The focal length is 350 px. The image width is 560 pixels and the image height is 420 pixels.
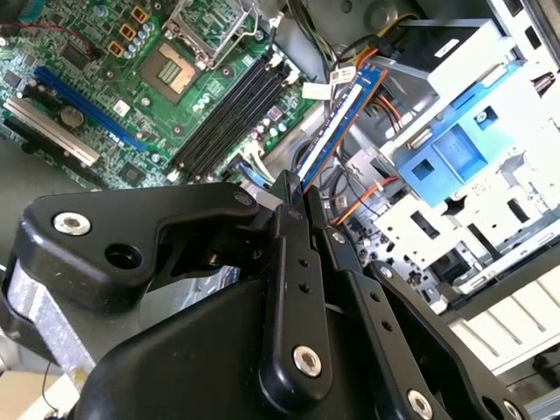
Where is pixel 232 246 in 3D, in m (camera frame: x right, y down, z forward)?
(-0.015, 0.012, 0.110)

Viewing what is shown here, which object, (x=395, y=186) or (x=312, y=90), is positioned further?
(x=395, y=186)

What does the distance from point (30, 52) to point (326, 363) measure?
1.223 ft

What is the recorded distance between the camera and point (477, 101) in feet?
0.630

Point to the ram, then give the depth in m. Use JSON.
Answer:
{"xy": [346, 114], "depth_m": 0.146}

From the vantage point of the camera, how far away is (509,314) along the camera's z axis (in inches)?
20.40

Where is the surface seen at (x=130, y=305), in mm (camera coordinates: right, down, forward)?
(-30, 19, 69)

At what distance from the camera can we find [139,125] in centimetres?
33.9

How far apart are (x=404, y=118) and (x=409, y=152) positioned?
0.152 meters

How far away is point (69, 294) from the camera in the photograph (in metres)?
0.066

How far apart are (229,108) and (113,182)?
5.90 inches

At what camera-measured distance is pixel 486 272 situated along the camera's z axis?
9.94 inches

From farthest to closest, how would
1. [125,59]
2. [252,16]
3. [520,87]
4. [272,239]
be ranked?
[125,59] > [252,16] > [520,87] > [272,239]

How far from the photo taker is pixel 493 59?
7.31 inches

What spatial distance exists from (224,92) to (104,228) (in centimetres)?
27.9

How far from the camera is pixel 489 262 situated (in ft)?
0.832

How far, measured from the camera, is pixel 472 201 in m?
0.231
